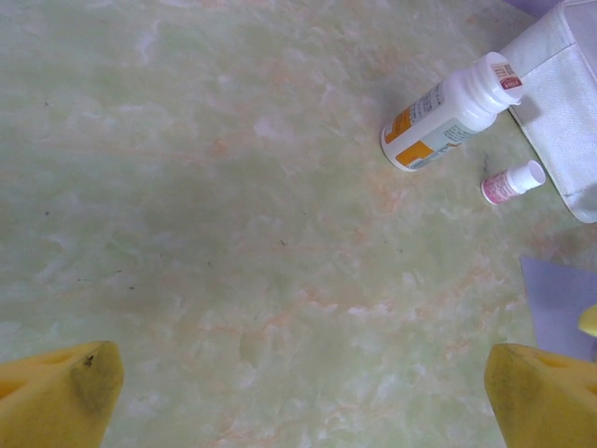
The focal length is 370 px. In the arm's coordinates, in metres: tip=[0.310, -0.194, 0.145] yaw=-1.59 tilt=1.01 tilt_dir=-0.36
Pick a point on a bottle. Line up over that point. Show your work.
Bottle: pixel (449, 112)
Spot straight below the gripper: (191, 360)
Offset right in the picture ≈ 0.149 m
Offset up in the picture ≈ 0.174 m
Picture right, in the arm's axes = (cos(yaw), sin(yaw)) = (cos(-1.59), sin(-1.59)) = (-0.019, -1.000)
Picture up, in the arm's axes = (-sin(yaw), cos(yaw)) = (1.000, -0.019)
Move = offset right × picture right + offset up × picture up = 0.149 × (-0.019, -1.000) + 0.174 × (1.000, -0.019) = (0.171, -0.152) m
Goal = tip + move = (0.310, -0.194) + (0.171, -0.152) = (0.481, -0.346) m
Length of the move = √(0.171² + (-0.152)²) = 0.229 m
Already lined up (within 0.02 m)? 0.229 ≥ 0.02, so no
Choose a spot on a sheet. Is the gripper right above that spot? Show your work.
Sheet: pixel (560, 298)
Spot straight below the gripper: (191, 360)
Offset right in the picture ≈ 0.377 m
Offset up in the picture ≈ 0.075 m
Picture right, in the arm's axes = (cos(yaw), sin(yaw)) = (cos(-1.59), sin(-1.59)) = (-0.019, -1.000)
Picture up, in the arm's axes = (-sin(yaw), cos(yaw)) = (1.000, -0.019)
Move = offset right × picture right + offset up × picture up = 0.377 × (-0.019, -1.000) + 0.075 × (1.000, -0.019) = (0.068, -0.378) m
Goal = tip + move = (0.310, -0.194) + (0.068, -0.378) = (0.378, -0.572) m
Length of the move = √(0.068² + (-0.378)²) = 0.384 m
Lined up (within 0.02 m)? 0.384 ≥ 0.02, so no
